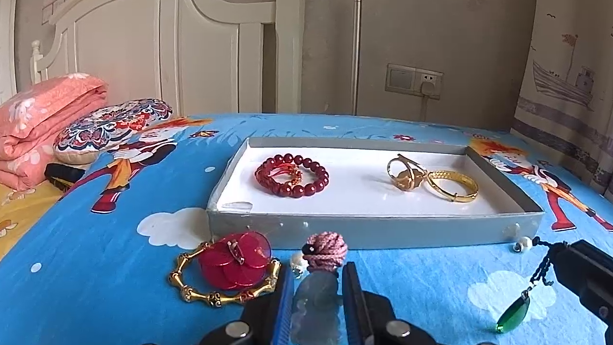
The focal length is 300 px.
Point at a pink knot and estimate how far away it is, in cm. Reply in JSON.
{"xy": [331, 249], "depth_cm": 12.6}
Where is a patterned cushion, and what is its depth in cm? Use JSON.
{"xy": [107, 126], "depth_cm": 58.7}
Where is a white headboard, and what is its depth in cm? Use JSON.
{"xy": [150, 27], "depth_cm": 82.5}
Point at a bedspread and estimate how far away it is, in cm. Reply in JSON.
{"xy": [83, 290], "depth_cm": 16.0}
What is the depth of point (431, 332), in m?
0.156
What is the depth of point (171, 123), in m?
0.500
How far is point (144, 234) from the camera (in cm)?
22.6
